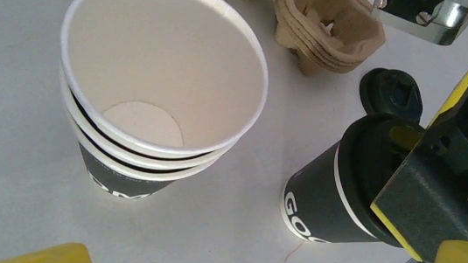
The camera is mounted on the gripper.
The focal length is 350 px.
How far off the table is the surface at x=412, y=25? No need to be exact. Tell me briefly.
It's 19 cm up.

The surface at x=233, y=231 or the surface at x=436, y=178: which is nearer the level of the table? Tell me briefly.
The surface at x=233, y=231 is lower.

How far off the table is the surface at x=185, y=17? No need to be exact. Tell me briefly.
Its height is 12 cm.

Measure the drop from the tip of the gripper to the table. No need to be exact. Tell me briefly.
I'd estimate 17 cm.

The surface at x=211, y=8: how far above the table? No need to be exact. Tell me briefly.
Its height is 14 cm.

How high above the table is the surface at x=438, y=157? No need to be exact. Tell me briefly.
Its height is 18 cm.

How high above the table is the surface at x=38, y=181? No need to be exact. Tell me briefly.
It's 0 cm up.

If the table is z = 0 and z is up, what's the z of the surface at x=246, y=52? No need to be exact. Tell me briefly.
Its height is 13 cm.

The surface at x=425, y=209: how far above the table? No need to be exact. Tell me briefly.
It's 17 cm up.

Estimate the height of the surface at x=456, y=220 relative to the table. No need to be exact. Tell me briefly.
It's 18 cm up.

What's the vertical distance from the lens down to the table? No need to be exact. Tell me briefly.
It's 26 cm up.

